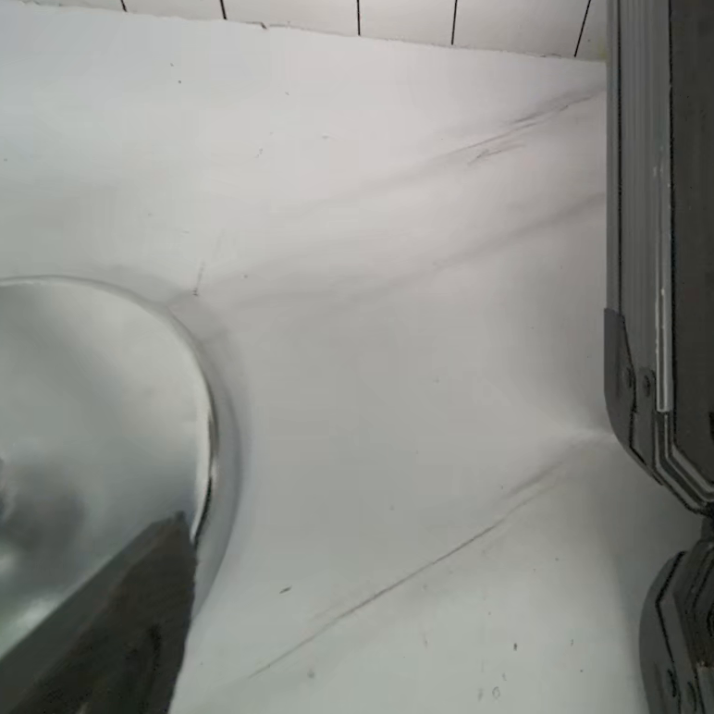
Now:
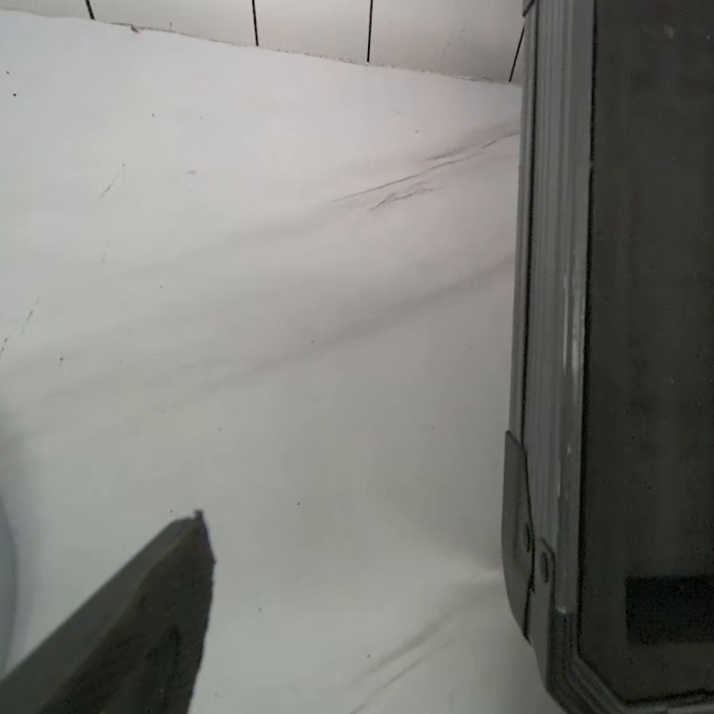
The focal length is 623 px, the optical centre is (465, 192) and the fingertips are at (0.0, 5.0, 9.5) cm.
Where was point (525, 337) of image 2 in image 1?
[619, 232]
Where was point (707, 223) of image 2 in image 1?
out of view
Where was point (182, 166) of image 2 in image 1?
[315, 133]
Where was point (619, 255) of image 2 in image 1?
[691, 156]
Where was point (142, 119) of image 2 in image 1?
[279, 97]
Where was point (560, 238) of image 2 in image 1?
[643, 147]
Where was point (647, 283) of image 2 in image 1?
[713, 185]
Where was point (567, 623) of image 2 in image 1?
[666, 422]
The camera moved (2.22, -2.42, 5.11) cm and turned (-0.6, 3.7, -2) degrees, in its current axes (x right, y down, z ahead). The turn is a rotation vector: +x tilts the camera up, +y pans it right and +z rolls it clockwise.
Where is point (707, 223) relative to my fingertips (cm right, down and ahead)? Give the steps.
Match in image 1: out of view, so can't triangulate
Depth ≈ 17.2 cm
Right of the camera = (x − centre x) × depth ÷ focal length = (707 − 465) × 17.2 ÷ 623 = 6.7 cm
Down from the camera = (y − centre y) × depth ÷ focal length = (223 − 192) × 17.2 ÷ 623 = 0.9 cm
From the fingertips = (right, down, depth) − fingertips = (6.7, 0.9, 17.2) − (0.0, 5.0, 9.5) = (6.7, -4.1, 7.7) cm
Between the fingers? no
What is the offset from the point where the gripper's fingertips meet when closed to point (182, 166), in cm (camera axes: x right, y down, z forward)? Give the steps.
Match in image 1: (315, 133)
Lens distortion: small
With the camera's turn undone = (315, 133) rotated by (0.6, -3.7, 2) degrees = (274, 119)
Shift in x = 274 − 182 = 92 px
Pixels from centre = 274 − 465 = -191 px
Depth = (focal length × move right − pixels from centre × move ahead) ÷ shift = (623 × 2.22 − (-191) × 5.11) ÷ 92 = (1383.06 − (-976.01)) ÷ 92 = 2359.07 ÷ 92 = 25.6 cm
Right of the camera = (x − centre x) × depth ÷ focal length = (182 − 465) × 25.6 ÷ 623 = -11.6 cm
Down from the camera = (y − centre y) × depth ÷ focal length = (166 − 192) × 25.6 ÷ 623 = -1.1 cm
From the fingertips = (right, down, depth) − fingertips = (-11.6, -1.1, 25.6) − (0.0, 5.0, 9.5) = (-11.6, -6.1, 16.1) cm
Between the fingers? no
